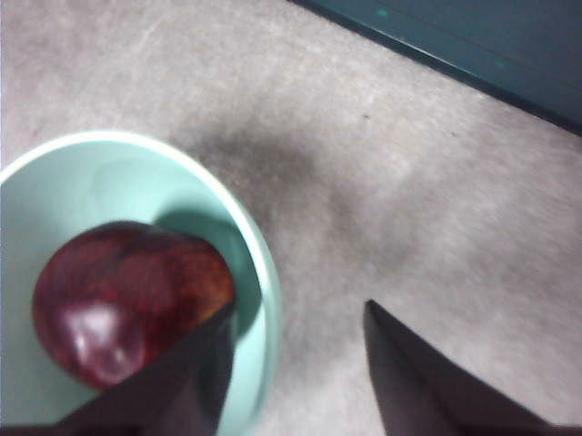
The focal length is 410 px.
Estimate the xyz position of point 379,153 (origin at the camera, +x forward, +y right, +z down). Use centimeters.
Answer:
(16.3, 3.2, -2.5)

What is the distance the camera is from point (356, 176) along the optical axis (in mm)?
165

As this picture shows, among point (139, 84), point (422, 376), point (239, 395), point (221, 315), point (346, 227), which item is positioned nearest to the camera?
point (422, 376)

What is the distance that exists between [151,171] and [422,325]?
4.58 inches

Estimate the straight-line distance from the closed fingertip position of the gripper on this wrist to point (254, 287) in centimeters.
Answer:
3.8

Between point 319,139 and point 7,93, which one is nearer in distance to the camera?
point 319,139

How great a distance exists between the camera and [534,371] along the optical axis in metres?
0.145

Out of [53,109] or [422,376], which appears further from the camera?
[53,109]

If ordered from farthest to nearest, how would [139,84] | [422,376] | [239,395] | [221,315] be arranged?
[139,84] → [239,395] → [221,315] → [422,376]

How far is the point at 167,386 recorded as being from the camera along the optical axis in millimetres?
78

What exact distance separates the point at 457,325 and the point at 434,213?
4.3 centimetres

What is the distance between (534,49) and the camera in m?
0.148

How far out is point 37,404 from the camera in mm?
145

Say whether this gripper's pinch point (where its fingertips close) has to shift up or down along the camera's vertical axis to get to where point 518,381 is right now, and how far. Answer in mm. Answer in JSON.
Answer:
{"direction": "down", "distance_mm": 29}

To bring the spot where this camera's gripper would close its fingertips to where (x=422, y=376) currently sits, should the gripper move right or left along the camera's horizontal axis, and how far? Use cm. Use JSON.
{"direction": "right", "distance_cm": 2.3}

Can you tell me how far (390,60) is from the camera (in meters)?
0.164

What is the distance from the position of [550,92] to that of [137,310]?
0.155 metres

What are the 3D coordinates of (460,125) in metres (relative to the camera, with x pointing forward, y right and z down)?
(0.156, 0.061, -0.035)

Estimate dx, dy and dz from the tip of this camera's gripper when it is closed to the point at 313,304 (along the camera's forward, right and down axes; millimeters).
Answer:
(43, 5, 6)

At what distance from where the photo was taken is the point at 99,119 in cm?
19.5

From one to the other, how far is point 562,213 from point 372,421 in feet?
0.340

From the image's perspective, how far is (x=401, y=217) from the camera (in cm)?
16.0

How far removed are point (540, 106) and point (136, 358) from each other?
15.5 cm

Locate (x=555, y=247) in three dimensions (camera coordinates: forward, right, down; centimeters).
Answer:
(14.6, 9.1, 1.1)

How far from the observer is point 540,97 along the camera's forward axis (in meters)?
0.144

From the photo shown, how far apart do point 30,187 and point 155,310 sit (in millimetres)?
68

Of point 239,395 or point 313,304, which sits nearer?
point 239,395
